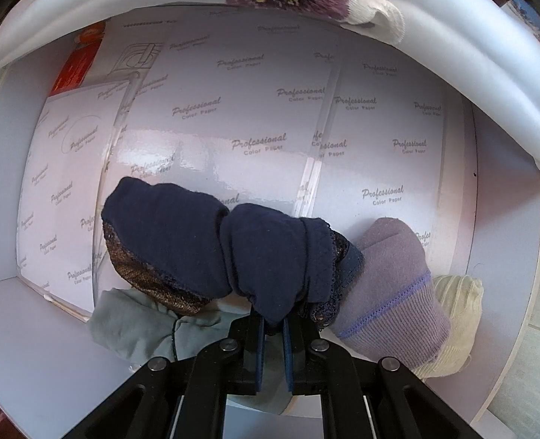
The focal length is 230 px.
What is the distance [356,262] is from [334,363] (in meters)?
0.061

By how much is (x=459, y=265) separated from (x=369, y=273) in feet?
0.405

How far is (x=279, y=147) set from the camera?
0.481 feet

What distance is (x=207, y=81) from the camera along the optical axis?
0.477 ft

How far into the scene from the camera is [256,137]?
0.146 metres

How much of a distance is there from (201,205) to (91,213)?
0.114 meters

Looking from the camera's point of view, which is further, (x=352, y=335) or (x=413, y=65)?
(x=413, y=65)

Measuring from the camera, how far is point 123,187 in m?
0.106

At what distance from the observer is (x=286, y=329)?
91 mm

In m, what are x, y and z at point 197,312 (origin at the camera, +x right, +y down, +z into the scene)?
(-0.041, 0.052, 0.119)

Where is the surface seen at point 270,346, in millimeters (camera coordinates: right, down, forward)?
(0, 63, 105)

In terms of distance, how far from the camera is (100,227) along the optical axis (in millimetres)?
143

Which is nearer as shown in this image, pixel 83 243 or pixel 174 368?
pixel 174 368

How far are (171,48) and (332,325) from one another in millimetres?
237

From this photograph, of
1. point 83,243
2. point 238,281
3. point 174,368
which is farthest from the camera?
point 83,243

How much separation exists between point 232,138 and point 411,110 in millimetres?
147

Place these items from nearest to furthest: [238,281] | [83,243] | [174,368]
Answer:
[174,368]
[238,281]
[83,243]

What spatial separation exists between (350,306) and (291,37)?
8.03 inches

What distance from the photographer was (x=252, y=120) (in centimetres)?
14.6

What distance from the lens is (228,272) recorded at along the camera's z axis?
0.101 metres

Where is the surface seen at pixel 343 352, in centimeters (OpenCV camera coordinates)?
(2.7, 4.7, 7.1)

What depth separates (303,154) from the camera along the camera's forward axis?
147 mm

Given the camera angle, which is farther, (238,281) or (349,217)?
(349,217)
